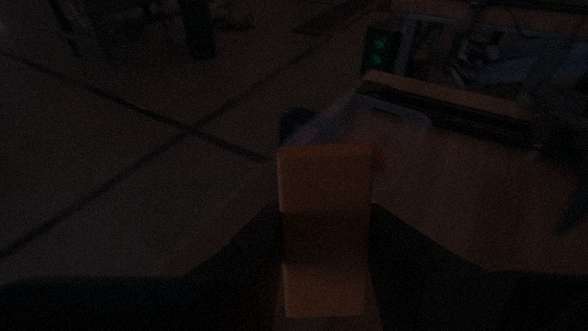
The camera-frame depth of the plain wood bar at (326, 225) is 100 mm.
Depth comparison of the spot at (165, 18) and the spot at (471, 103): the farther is the spot at (165, 18).
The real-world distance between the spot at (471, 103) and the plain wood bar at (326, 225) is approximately 640 mm.
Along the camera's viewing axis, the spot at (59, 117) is 2306 mm out.
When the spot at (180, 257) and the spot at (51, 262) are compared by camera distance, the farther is the spot at (51, 262).
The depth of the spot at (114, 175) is 1779 mm.
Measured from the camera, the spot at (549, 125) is 508 mm away.
